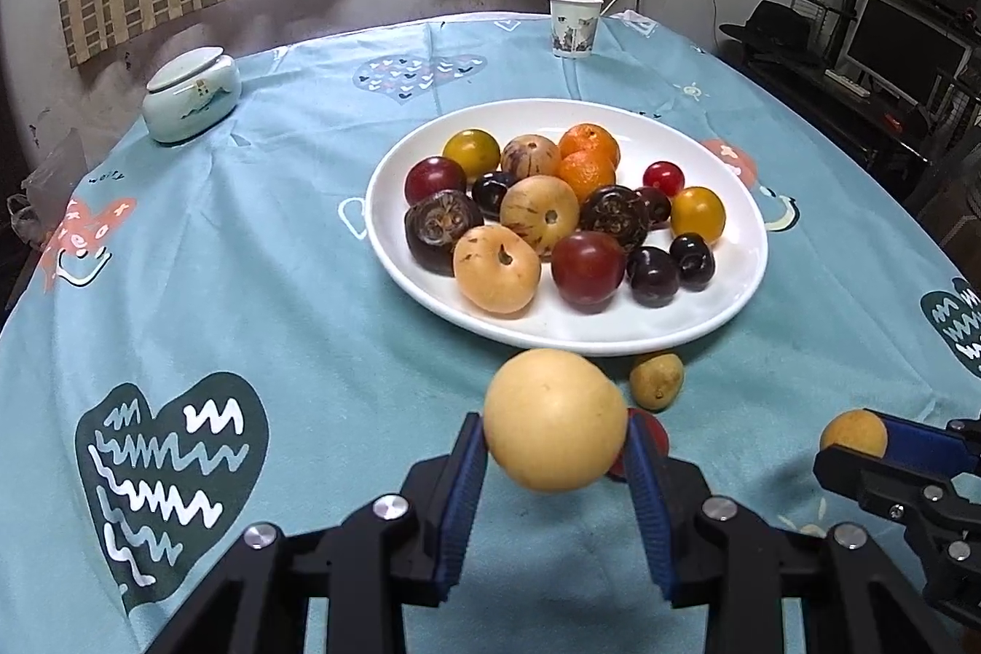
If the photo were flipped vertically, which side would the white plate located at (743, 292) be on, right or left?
Right

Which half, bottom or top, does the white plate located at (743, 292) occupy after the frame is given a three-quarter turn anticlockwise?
Bottom

